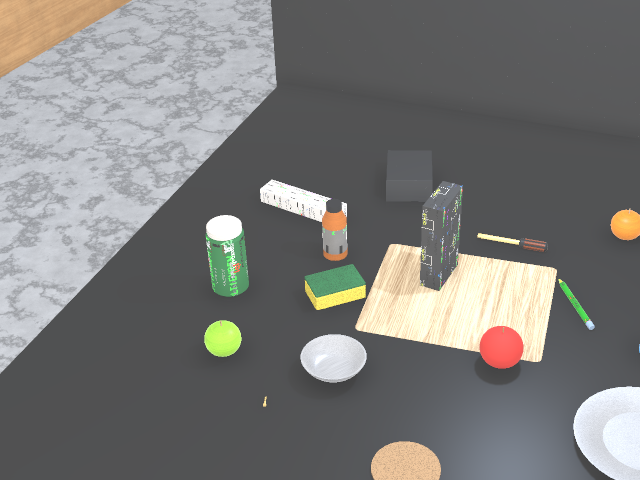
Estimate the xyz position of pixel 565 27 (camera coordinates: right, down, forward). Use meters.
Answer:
(0.543, -0.470, 2.088)

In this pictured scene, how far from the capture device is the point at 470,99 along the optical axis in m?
2.277

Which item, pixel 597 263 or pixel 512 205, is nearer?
pixel 597 263

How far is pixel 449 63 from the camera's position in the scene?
224.5 cm

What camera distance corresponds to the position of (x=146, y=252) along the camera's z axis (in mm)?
1873

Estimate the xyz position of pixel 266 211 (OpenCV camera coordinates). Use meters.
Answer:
(-0.112, -0.060, 1.977)

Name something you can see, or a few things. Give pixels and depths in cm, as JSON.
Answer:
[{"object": "box", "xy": [440, 235], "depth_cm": 166.9}, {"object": "pen", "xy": [576, 305], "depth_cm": 168.1}]

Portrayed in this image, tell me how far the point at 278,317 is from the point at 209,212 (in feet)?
1.245

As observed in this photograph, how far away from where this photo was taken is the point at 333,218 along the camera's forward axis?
5.836 ft

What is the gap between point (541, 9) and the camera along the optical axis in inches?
82.12

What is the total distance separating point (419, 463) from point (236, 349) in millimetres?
380

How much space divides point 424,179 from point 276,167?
14.01 inches

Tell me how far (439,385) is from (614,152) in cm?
86.0

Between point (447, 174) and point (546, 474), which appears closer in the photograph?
point (546, 474)

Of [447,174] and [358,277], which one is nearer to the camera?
[358,277]

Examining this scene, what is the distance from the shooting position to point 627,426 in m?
1.453

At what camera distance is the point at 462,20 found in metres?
2.172

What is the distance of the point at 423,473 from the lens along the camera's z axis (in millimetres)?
1393
